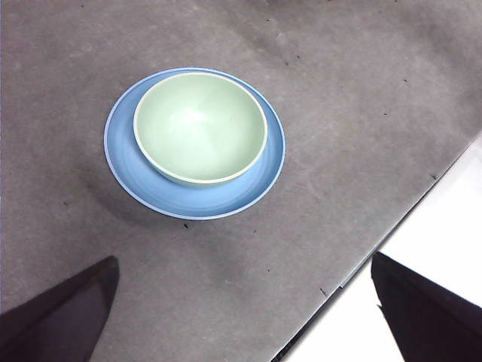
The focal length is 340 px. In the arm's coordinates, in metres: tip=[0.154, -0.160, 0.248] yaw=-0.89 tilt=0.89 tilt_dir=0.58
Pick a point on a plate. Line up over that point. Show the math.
Plate: pixel (203, 202)
Spot straight below the gripper: (217, 336)
Gap right in the image ≈ -0.021 m
Gap up in the image ≈ 0.129 m
Image right, in the arm's axes = (cos(yaw), sin(yaw)) = (cos(-0.89), sin(-0.89)) = (0.629, -0.777)
Image up, in the arm's axes = (-sin(yaw), cos(yaw)) = (0.777, 0.629)
Move = gap right × image right + gap up × image up = -0.021 × (0.629, -0.777) + 0.129 × (0.777, 0.629) = (0.087, 0.097) m
Target = tip + move = (0.154, -0.160) + (0.087, 0.097) = (0.241, -0.063) m
Distance to move = √(0.087² + 0.097²) = 0.130 m
Lined up to begin with (within 0.02 m)? 0.130 ≥ 0.02, so no
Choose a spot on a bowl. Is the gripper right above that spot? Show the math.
Bowl: pixel (200, 124)
Spot straight below the gripper: (217, 336)
Gap right in the image ≈ -0.030 m
Gap up in the image ≈ 0.231 m
Image right, in the arm's axes = (cos(yaw), sin(yaw)) = (cos(-0.89), sin(-0.89)) = (0.629, -0.777)
Image up, in the arm's axes = (-sin(yaw), cos(yaw)) = (0.777, 0.629)
Move = gap right × image right + gap up × image up = -0.030 × (0.629, -0.777) + 0.231 × (0.777, 0.629) = (0.161, 0.169) m
Target = tip + move = (0.154, -0.160) + (0.161, 0.169) = (0.315, 0.009) m
Distance to move = √(0.161² + 0.169²) = 0.233 m
Lined up (within 0.02 m)? 0.233 ≥ 0.02, so no
